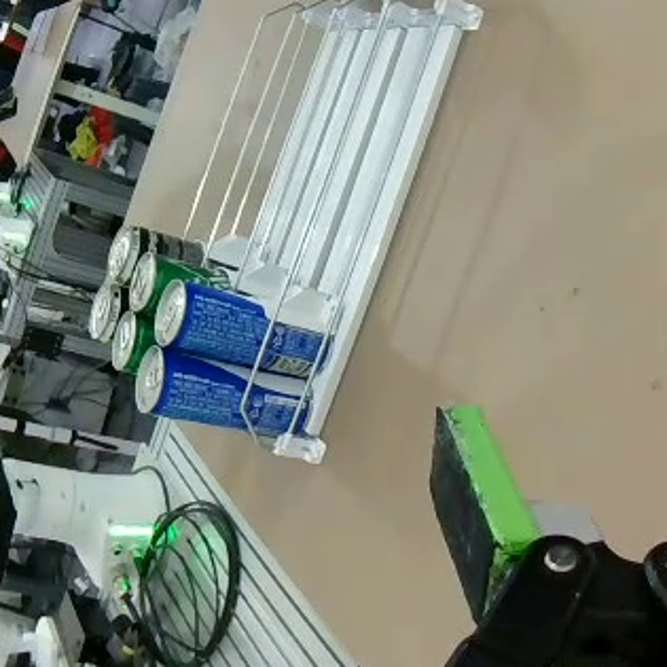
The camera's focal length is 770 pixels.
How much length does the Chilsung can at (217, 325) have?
About 14 cm.
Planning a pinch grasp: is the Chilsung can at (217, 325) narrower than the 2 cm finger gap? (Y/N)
N.
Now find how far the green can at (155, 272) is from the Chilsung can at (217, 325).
About 9 cm.
